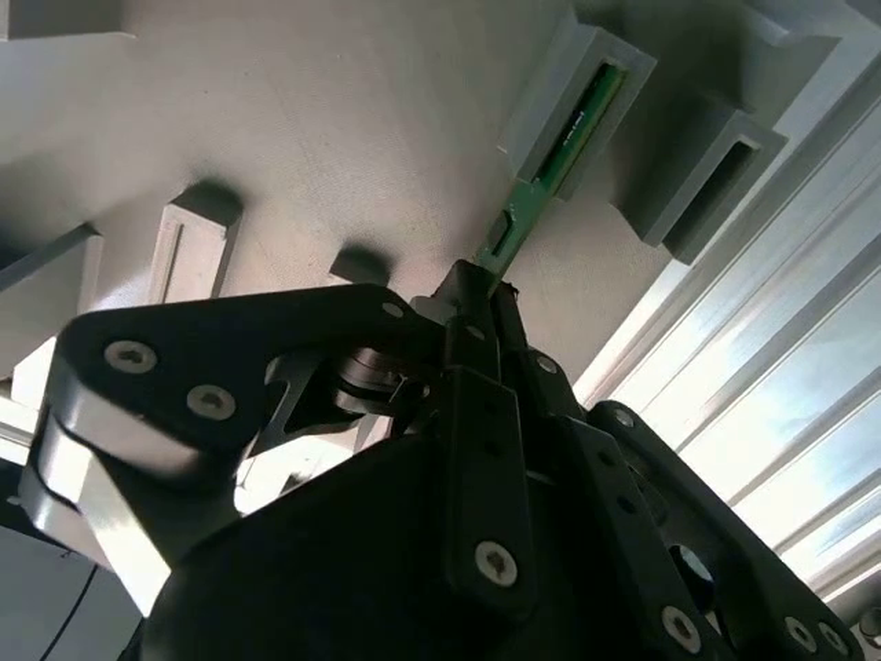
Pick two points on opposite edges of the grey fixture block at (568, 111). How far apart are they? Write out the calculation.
Real size ≈ 3.6 cm
Endpoints: (528, 181), (612, 35)
Size in pixels = sqrt((612 - 528)^2 + (181 - 35)^2) = 168 px
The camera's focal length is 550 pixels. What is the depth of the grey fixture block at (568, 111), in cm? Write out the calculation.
Depth = focal length * real size / size in pixels = 550 * 3.6 / 168 = 11.8 cm
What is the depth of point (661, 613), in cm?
6.8
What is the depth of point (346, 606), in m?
0.060
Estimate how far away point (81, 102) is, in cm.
14.5
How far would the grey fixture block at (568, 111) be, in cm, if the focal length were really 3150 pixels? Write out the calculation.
Depth = focal length * real size / size in pixels = 3150 * 3.6 / 168 = 67.5 cm
